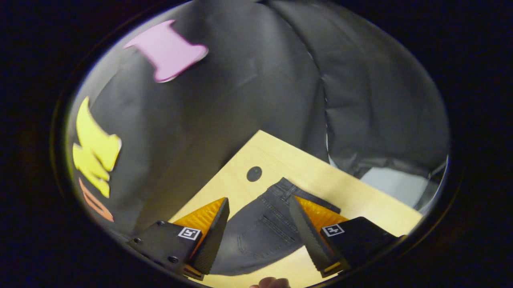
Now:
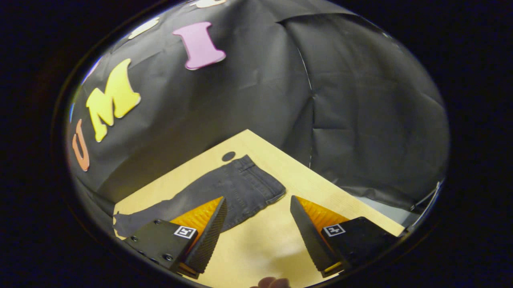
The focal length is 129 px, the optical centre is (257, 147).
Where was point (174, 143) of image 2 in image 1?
[186, 171]
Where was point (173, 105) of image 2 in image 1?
[164, 131]
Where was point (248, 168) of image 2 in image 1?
[293, 190]
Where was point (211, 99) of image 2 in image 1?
[209, 109]
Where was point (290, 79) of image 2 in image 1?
[292, 61]
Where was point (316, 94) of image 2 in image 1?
[324, 74]
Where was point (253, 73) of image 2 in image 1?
[247, 62]
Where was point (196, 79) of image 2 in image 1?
[178, 91]
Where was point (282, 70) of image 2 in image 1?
[280, 52]
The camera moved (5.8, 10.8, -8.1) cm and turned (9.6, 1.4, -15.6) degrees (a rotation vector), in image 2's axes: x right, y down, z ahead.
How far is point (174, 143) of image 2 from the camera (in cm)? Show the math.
Match in image 1: (186, 171)
Lens distortion: too large to triangulate
Depth ≈ 45.3 cm
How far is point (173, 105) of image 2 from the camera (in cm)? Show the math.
Match in image 1: (164, 131)
Lens distortion: too large to triangulate
Depth ≈ 38.3 cm
